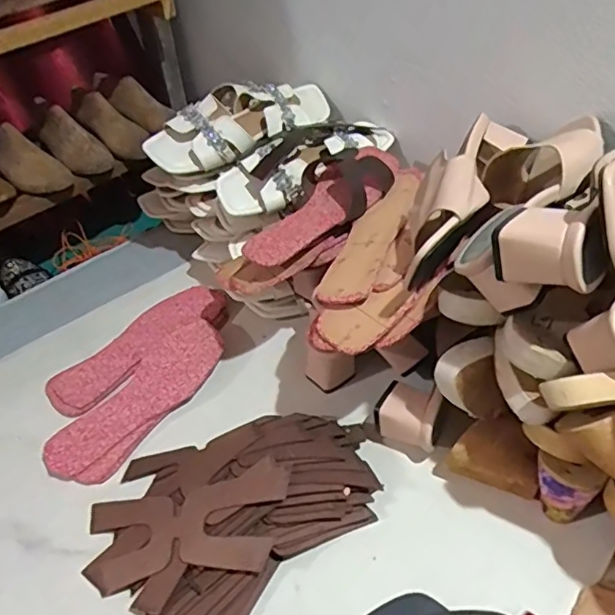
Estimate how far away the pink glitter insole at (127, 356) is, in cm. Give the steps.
Edges: (46, 393), (226, 305)
Physical size ≈ 26.1 cm
Apparent size = √((226 - 46)² + (393 - 305)²) = 200 px
Focal length ≈ 570 px
Depth = focal length × physical size / apparent size = 570 × 26.1 / 200 = 74.4 cm
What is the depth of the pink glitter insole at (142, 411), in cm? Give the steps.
Edges: (210, 325), (57, 478)
Physical size ≈ 25.3 cm
Apparent size = √((210 - 57)² + (478 - 325)²) = 216 px
Depth = focal length × physical size / apparent size = 570 × 25.3 / 216 = 66.8 cm
